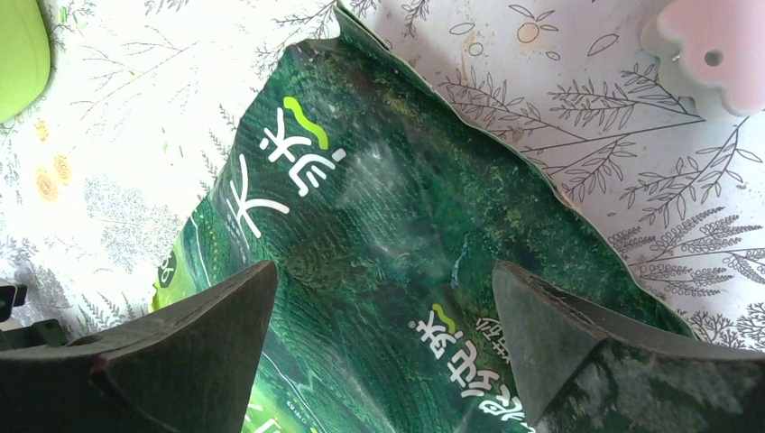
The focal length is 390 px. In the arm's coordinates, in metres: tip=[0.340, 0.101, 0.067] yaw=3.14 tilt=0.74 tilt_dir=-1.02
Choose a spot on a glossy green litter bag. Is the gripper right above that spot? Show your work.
Glossy green litter bag: pixel (367, 193)
Going straight down, the gripper lands at: (400, 256)
Gap right in the image ≈ -0.013 m
Gap up in the image ≈ 0.027 m
Image right, in the arm's axes = (cos(yaw), sin(yaw)) = (cos(3.14), sin(3.14)) = (-1.000, 0.002)
Image up, in the arm's axes = (-sin(yaw), cos(yaw)) = (-0.002, -1.000)
Move = gap right × image right + gap up × image up = -0.013 × (-1.000, 0.002) + 0.027 × (-0.002, -1.000) = (0.013, -0.027) m
Goal = tip + move = (0.340, 0.101) + (0.013, -0.027) = (0.353, 0.074) m
Distance to move = √(0.013² + (-0.027)²) = 0.030 m
Lined up (within 0.02 m)? 0.030 ≥ 0.02, so no
